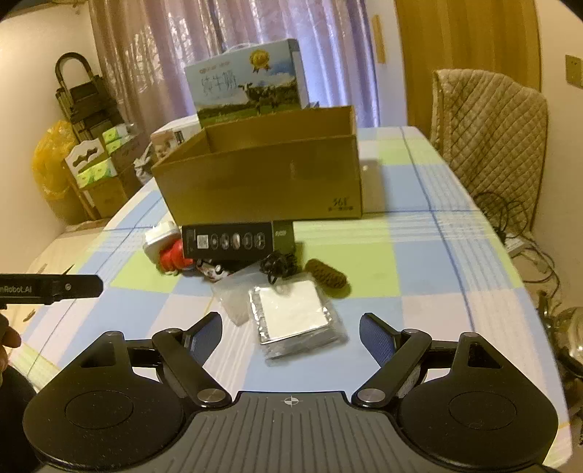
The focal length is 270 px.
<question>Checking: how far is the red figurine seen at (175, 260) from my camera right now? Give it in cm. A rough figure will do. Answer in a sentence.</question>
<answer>The red figurine seen at (175, 260) lies at roughly 36 cm from the camera.</answer>
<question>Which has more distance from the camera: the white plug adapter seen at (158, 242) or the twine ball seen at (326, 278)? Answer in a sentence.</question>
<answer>Of the twine ball seen at (326, 278) and the white plug adapter seen at (158, 242), the more remote from the camera is the white plug adapter.</answer>
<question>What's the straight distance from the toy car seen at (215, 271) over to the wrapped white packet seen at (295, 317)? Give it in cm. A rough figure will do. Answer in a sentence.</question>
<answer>The vector from the toy car seen at (215, 271) to the wrapped white packet seen at (295, 317) has a length of 13 cm.</answer>
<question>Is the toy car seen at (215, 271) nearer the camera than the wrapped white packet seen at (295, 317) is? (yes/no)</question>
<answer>no</answer>
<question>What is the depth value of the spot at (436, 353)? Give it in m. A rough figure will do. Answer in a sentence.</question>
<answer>From the lens, the spot at (436, 353) is about 0.08 m away.</answer>
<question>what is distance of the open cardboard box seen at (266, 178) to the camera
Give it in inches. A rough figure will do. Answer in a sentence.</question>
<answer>The camera is separated from the open cardboard box seen at (266, 178) by 15 in.</answer>
